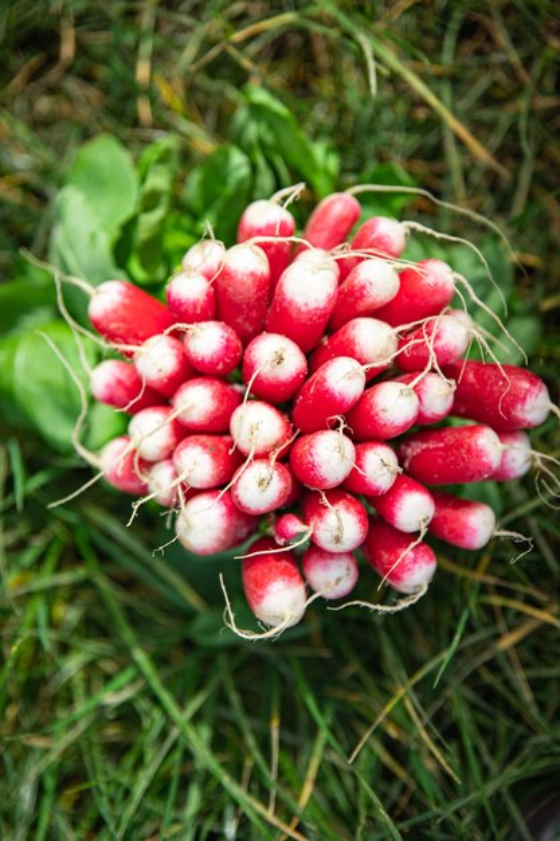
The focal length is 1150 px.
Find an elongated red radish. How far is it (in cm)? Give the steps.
Position in the image: (498, 395)
Endpoints: (443, 372), (549, 410)
Span in the image = √((549 - 443)² + (410 - 372)²) = 113 px
Real span ≈ 3.9 cm
Depth = focal length × real span / span in the image = 1150 × 3.9 / 113 = 39.7 cm
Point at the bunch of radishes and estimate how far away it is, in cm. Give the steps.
Position in the image: (310, 403)
Endpoints: (89, 315), (516, 476)
Span in the image = √((516 - 89)² + (476 - 315)²) = 456 px
Real span ≈ 15.4 cm
Depth = focal length × real span / span in the image = 1150 × 15.4 / 456 = 38.8 cm
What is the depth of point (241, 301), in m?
0.389
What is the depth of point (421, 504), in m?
0.377
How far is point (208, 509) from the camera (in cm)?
38.1
